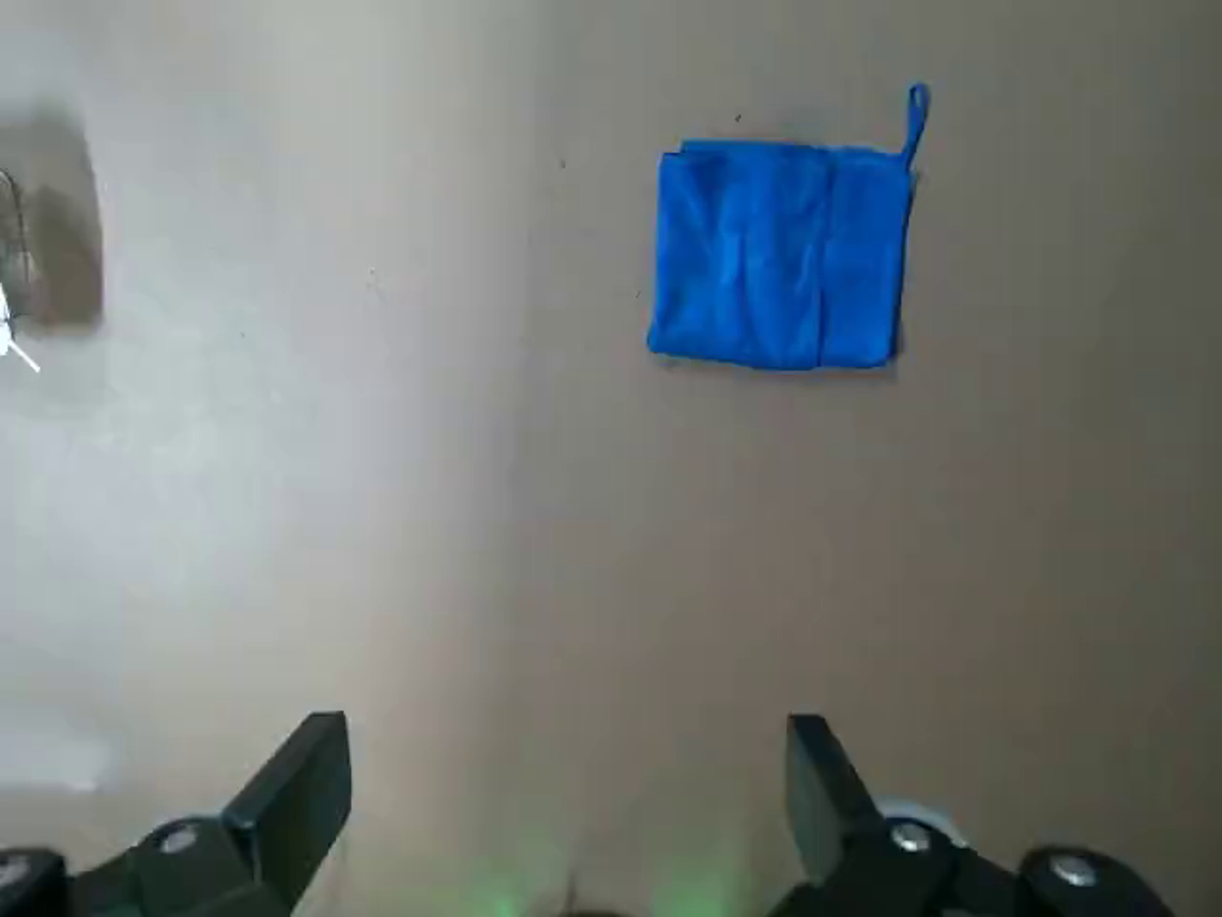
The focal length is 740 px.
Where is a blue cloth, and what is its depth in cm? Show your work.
Pixel: (778, 234)
Endpoints: (660, 214), (906, 231)
Size in the image = √((906 - 660)² + (231 - 214)²) = 247 px
Real size ≈ 16.9 cm
Depth = focal length · real size / size in the image = 740 · 16.9 / 247 = 50.6 cm
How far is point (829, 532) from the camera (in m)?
0.562
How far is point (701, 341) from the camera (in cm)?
52.1
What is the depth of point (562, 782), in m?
0.622
